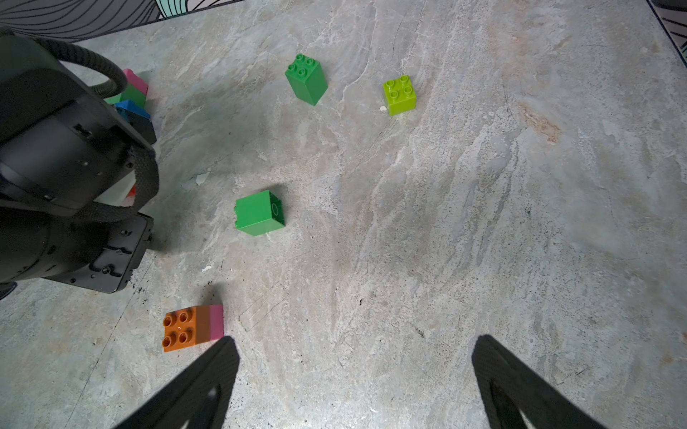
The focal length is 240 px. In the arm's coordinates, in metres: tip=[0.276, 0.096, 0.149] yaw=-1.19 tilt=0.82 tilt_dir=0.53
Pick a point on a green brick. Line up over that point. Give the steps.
Green brick: pixel (304, 73)
Spot straight below the gripper: (374, 323)
Gap right in the picture ≈ -0.073 m
Gap up in the picture ≈ 0.257 m
Picture right, in the arm's axes = (cos(yaw), sin(yaw)) = (cos(-1.19), sin(-1.19)) = (0.372, -0.928)
Picture up, in the arm's axes = (-sin(yaw), cos(yaw)) = (0.928, 0.372)
Move = gap right × picture right + gap up × picture up = -0.073 × (0.372, -0.928) + 0.257 × (0.928, 0.372) = (0.211, 0.163) m
Goal = tip + move = (0.276, 0.096) + (0.211, 0.163) = (0.487, 0.259) m
Length of the move = √(0.211² + 0.163²) = 0.267 m
Lined up before the move (within 0.02 m)? 0.267 ≥ 0.02, so no
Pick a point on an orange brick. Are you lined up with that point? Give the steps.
Orange brick: pixel (187, 324)
Spot straight below the gripper: (374, 323)
Gap right in the picture ≈ -0.170 m
Gap up in the picture ≈ -0.001 m
Picture right, in the arm's axes = (cos(yaw), sin(yaw)) = (cos(-1.19), sin(-1.19)) = (0.372, -0.928)
Picture up, in the arm's axes = (-sin(yaw), cos(yaw)) = (0.928, 0.372)
Move = gap right × picture right + gap up × picture up = -0.170 × (0.372, -0.928) + (-0.001) × (0.928, 0.372) = (-0.064, 0.157) m
Goal = tip + move = (0.276, 0.096) + (-0.064, 0.157) = (0.212, 0.253) m
Length of the move = √((-0.064)² + 0.157²) = 0.170 m
Lined up (within 0.02 m)? 0.170 ≥ 0.02, so no
